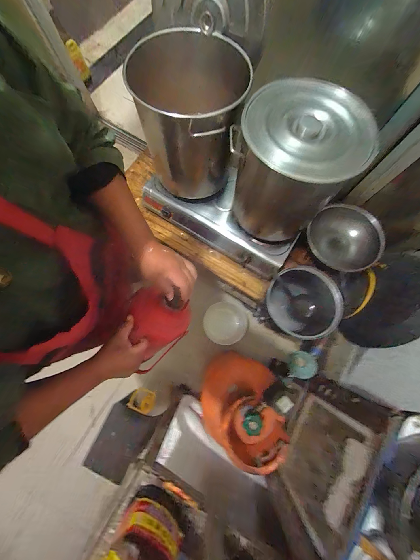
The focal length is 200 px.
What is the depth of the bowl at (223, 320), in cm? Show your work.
Edge pixels: (202, 323), (249, 323)
Physical span: about 27.7 cm
Apparent span = 249 - 202 = 47 px
Depth = focal length * physical span / apparent span = 200 * 27.7 / 47 = 117.9 cm
